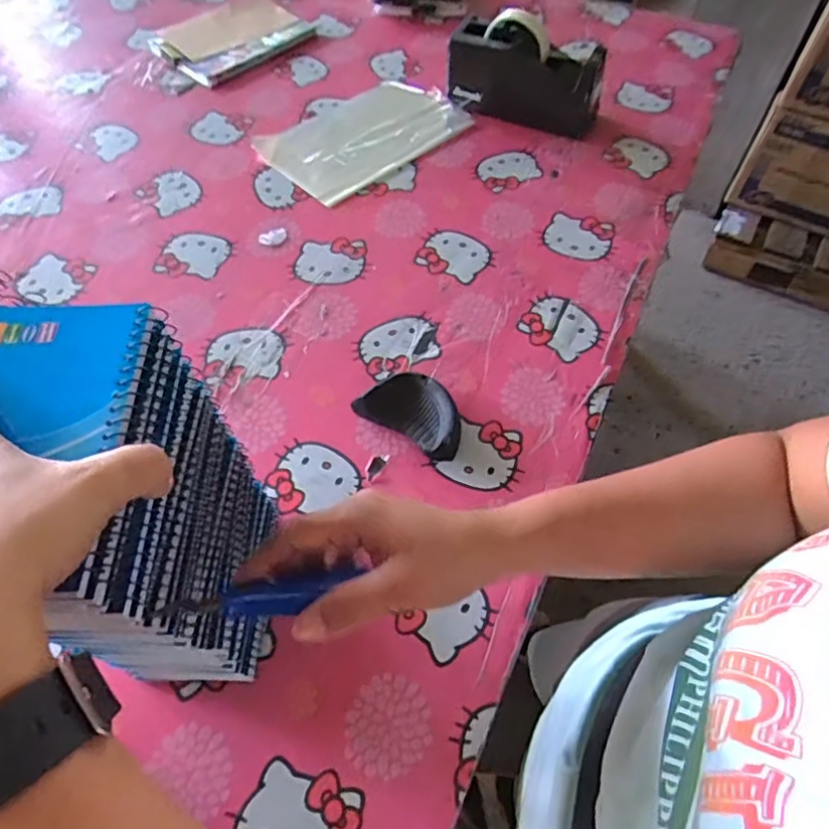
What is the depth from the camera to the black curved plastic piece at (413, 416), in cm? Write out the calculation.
Edges: (355, 399), (453, 458)
Real size parallel to the image plane ~ 10.9 cm
Size in the image = sqrt((453 - 355)**2 + (458 - 399)**2) = 114 px
Focal length ~ 600 px
Distance from the camera = focal length * real size / size in the image = 600 * 10.9 / 114 = 57.4 cm
